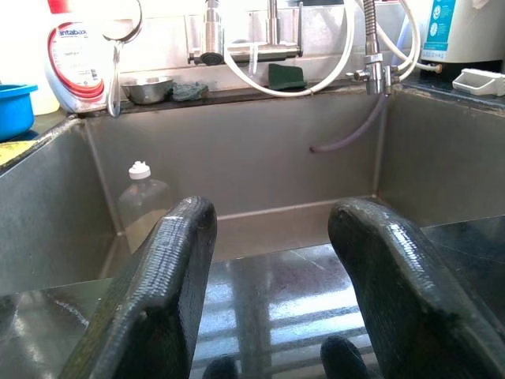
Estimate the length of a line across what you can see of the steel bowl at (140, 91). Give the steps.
True size ~ 7.1 cm
Edges: (124, 93), (171, 88)
Size in pixels = sqrt((171 - 124)**2 + (93 - 88)**2) = 47 px
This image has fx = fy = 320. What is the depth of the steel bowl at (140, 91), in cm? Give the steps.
Depth = focal length * true size / size in pixels = 320 * 7.1 / 47 = 48.3 cm
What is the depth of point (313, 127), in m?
0.56
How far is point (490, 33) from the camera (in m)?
0.46
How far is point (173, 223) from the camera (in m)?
0.07
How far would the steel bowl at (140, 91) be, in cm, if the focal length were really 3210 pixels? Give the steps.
Depth = focal length * true size / size in pixels = 3210 * 7.1 / 47 = 484.9 cm
